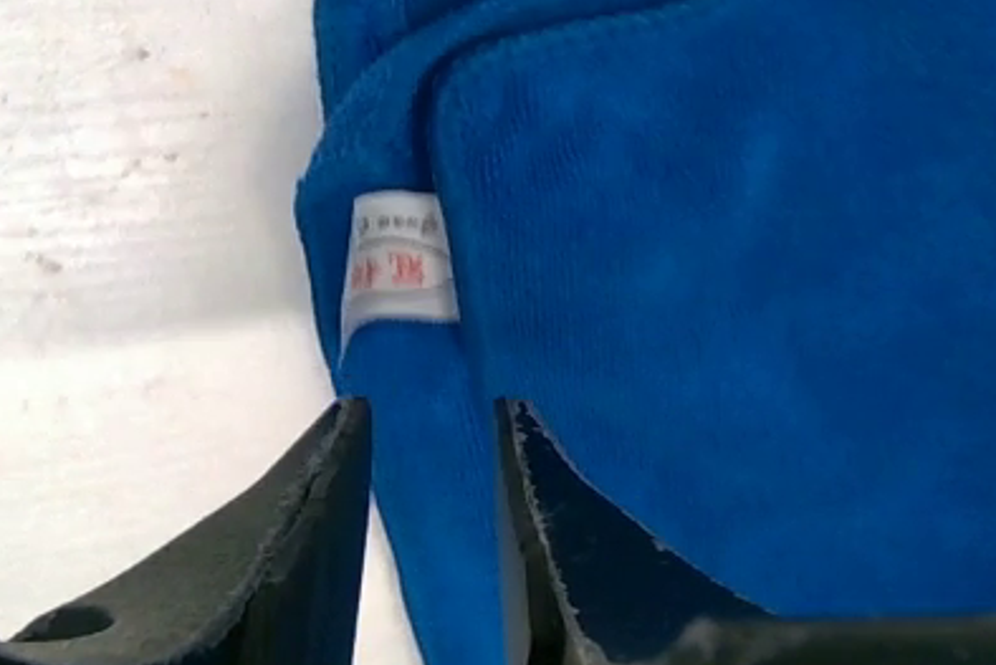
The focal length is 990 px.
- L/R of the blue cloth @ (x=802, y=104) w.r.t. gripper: right
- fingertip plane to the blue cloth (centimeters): 3.8
